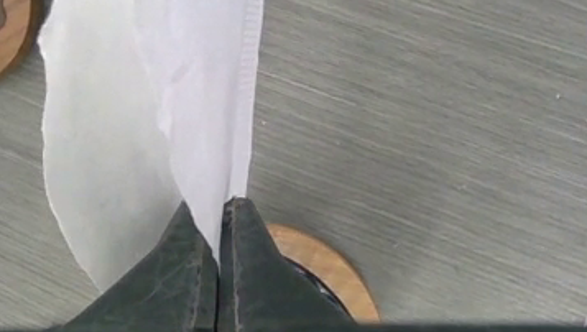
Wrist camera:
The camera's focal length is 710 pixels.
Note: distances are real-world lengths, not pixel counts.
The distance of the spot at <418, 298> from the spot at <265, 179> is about 10.8 centimetres.
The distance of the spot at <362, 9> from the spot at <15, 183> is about 24.0 centimetres.
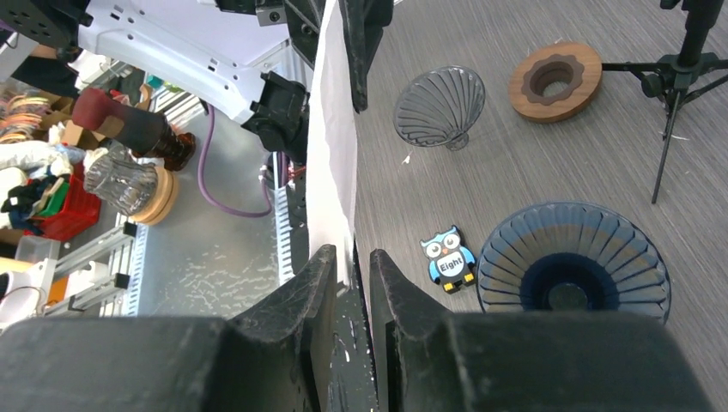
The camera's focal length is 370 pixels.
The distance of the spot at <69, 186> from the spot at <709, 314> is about 325.7 centimetres.
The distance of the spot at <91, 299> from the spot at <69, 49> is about 55.2 centimetres.
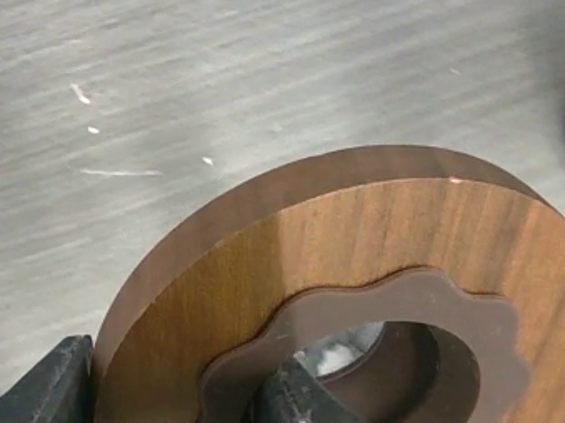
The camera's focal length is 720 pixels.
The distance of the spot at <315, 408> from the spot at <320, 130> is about 26.7 centimetres.
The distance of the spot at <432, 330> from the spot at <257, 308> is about 4.4 centimetres.
